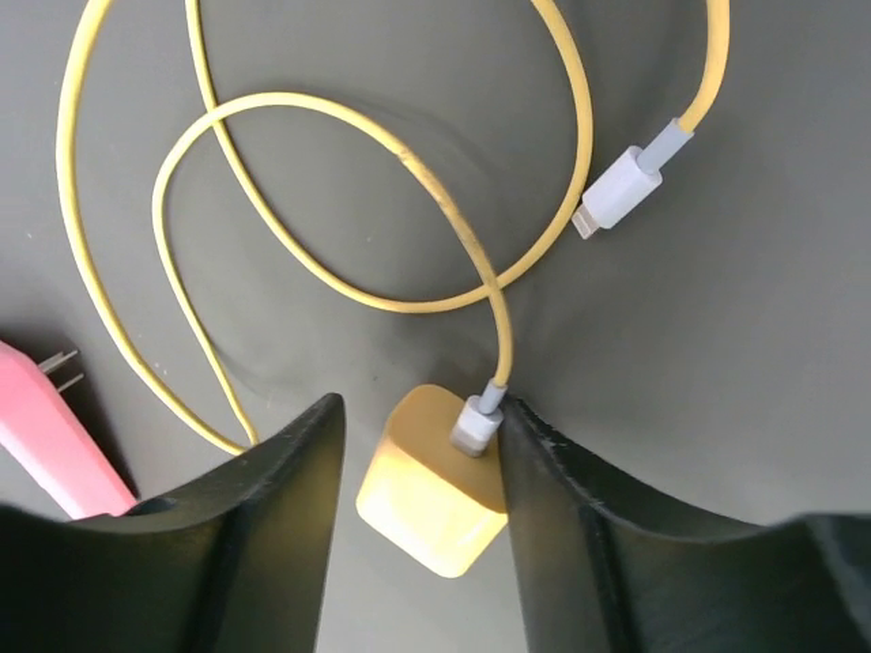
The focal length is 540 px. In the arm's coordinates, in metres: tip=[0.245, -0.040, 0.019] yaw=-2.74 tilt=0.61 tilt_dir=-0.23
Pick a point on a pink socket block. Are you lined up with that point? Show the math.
Pink socket block: at (41, 431)
Spot straight below the gripper: (422, 402)
Error right in the picture ≈ -0.205 m
Error up in the picture ≈ -0.084 m
Picture right, in the arm's axes = (cos(yaw), sin(yaw)) = (cos(-2.74), sin(-2.74)) = (-0.920, -0.391)
Picture up, in the arm's axes = (-sin(yaw), cos(yaw)) = (0.391, -0.920)
Move = error right · picture right + error up · picture up = -0.205 · (-0.920, -0.391) + (-0.084) · (0.391, -0.920) = (0.156, 0.157) m
Target = tip + move = (0.245, -0.040) + (0.156, 0.157) = (0.401, 0.117) m
Distance to move = √(0.156² + 0.157²) = 0.221 m
Lined up (within 0.02 m)? 0.221 ≥ 0.02, so no
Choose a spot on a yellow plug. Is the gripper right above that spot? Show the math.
Yellow plug: at (430, 497)
Spot straight below the gripper: (422, 402)
Error right in the picture ≈ 0.011 m
Error up in the picture ≈ -0.019 m
Picture right, in the arm's axes = (cos(yaw), sin(yaw)) = (cos(-2.74), sin(-2.74)) = (-0.920, -0.391)
Picture up, in the arm's axes = (-sin(yaw), cos(yaw)) = (0.391, -0.920)
Move = error right · picture right + error up · picture up = 0.011 · (-0.920, -0.391) + (-0.019) · (0.391, -0.920) = (-0.018, 0.013) m
Target = tip + move = (0.245, -0.040) + (-0.018, 0.013) = (0.227, -0.027) m
Distance to move = √((-0.018)² + 0.013²) = 0.022 m
Lined up (within 0.02 m)? 0.022 ≥ 0.02, so no
